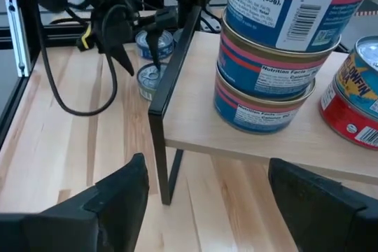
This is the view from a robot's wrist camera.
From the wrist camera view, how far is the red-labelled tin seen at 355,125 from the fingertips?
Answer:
I'd put it at 6.0 inches.
